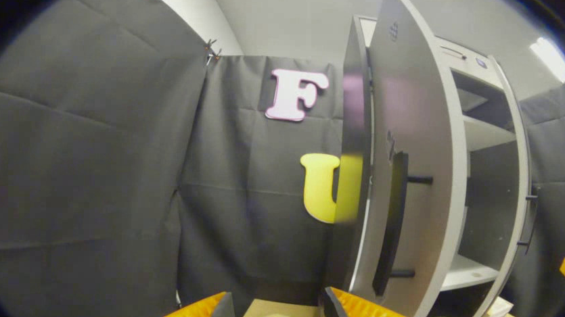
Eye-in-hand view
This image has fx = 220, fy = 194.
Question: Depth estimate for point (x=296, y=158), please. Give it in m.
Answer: Roughly 0.904 m

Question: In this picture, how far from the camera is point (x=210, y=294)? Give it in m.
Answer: Roughly 0.746 m

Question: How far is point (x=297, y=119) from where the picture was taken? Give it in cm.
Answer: Roughly 97.8 cm

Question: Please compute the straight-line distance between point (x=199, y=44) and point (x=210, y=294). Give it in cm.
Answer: Roughly 144.3 cm

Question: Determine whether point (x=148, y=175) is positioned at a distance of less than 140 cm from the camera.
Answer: Yes

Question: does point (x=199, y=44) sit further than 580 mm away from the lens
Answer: Yes

